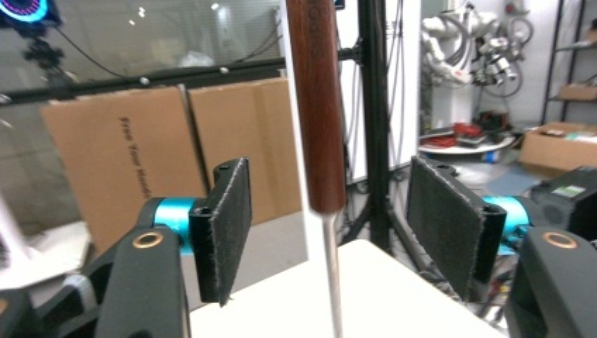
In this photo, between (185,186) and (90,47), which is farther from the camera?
(90,47)

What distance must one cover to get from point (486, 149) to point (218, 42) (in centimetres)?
241.6

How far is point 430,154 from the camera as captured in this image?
279.2 centimetres

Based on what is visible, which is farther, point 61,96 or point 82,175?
point 82,175

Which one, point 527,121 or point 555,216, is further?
point 527,121

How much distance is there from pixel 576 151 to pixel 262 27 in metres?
2.483

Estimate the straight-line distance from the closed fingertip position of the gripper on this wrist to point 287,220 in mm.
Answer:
2107

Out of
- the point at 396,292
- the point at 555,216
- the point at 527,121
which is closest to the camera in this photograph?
the point at 396,292

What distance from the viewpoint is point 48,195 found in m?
2.206

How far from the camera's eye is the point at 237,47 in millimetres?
2547

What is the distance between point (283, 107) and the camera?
6.325ft

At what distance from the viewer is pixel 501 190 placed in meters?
2.127

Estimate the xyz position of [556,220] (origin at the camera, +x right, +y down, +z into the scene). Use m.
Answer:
(1.091, 0.220, 1.283)

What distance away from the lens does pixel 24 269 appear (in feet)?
5.684

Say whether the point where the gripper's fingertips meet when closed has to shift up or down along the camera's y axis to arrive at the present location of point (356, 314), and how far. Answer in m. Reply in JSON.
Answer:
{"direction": "down", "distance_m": 0.213}

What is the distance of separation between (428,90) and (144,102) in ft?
8.368

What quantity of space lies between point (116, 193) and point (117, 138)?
0.302 metres

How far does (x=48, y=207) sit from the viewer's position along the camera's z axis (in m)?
2.225

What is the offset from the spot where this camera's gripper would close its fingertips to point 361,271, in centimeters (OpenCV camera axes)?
(10.3, 17.8, 43.6)

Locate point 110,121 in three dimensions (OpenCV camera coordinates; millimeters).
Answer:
(-953, -235, 1540)

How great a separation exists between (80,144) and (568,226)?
2.234m

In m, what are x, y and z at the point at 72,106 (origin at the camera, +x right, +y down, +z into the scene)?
(-1.083, -0.297, 1.454)

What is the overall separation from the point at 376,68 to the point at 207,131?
1047 millimetres

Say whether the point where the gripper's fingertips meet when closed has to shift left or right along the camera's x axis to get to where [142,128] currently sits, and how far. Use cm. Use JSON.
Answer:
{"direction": "left", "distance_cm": 83.3}

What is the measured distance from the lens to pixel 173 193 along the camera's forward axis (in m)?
1.778

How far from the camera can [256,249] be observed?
6.275 ft

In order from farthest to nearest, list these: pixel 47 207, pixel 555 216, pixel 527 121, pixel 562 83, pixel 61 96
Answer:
pixel 527 121, pixel 562 83, pixel 47 207, pixel 555 216, pixel 61 96
